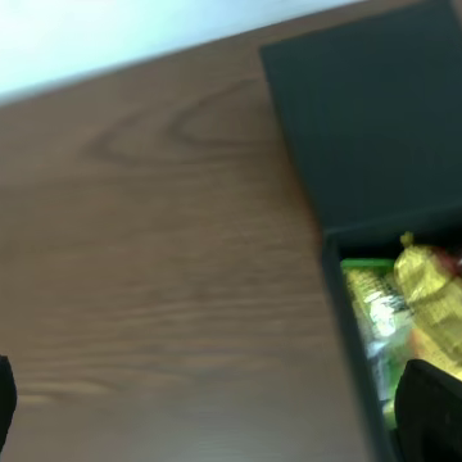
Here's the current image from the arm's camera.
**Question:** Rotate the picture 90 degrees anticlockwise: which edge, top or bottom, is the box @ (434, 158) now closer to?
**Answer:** top

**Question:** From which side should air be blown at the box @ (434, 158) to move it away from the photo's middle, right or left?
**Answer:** left

